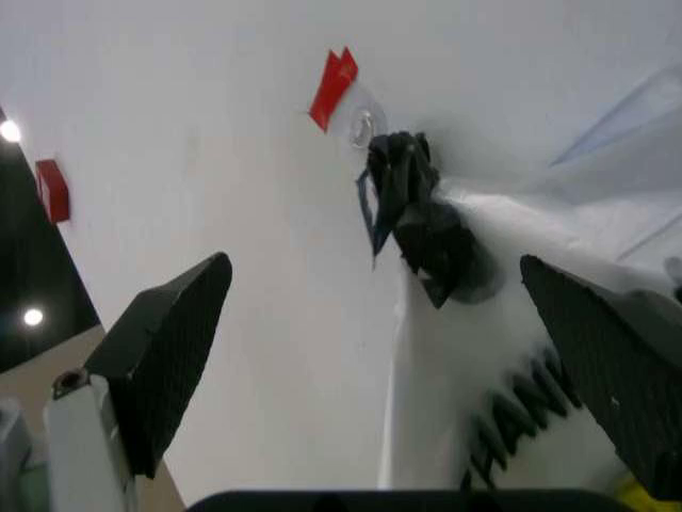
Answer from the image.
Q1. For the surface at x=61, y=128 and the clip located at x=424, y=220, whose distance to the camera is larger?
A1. the surface at x=61, y=128

